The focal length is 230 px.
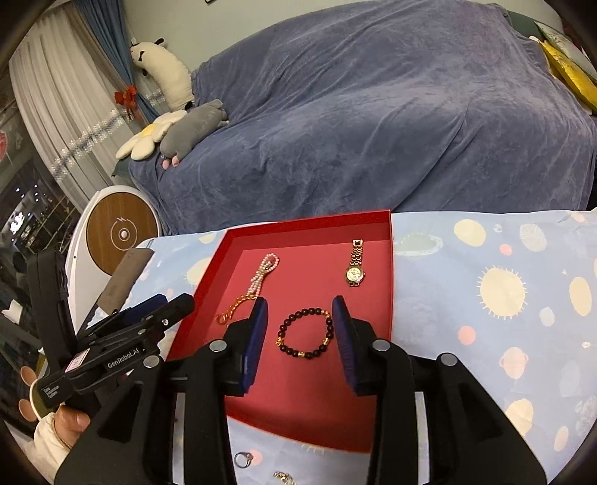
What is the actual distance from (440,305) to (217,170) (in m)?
0.896

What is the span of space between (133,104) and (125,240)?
40.63 inches

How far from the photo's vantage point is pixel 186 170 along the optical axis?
942 millimetres

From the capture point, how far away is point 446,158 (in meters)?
0.547

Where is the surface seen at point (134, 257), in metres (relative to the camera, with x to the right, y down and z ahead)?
(-0.444, 0.041, 0.505)

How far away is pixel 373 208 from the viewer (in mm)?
716

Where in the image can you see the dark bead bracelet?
[304,332]

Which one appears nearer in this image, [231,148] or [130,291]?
[130,291]

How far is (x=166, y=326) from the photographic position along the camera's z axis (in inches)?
5.98

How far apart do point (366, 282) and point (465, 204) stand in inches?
22.62

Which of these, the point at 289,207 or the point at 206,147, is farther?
the point at 206,147

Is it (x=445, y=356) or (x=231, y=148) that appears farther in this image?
(x=231, y=148)

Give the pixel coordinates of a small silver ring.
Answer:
(243, 459)

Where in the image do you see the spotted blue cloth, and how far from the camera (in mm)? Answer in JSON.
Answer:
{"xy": [485, 283], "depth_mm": 189}

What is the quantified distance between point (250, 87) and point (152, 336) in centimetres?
133.7

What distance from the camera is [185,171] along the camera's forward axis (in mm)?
947

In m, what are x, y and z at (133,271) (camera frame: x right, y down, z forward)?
(-0.416, 0.073, 0.463)

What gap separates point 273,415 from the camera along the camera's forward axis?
0.605 feet

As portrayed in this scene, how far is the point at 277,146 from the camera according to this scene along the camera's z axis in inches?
28.99

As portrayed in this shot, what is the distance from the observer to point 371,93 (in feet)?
2.242
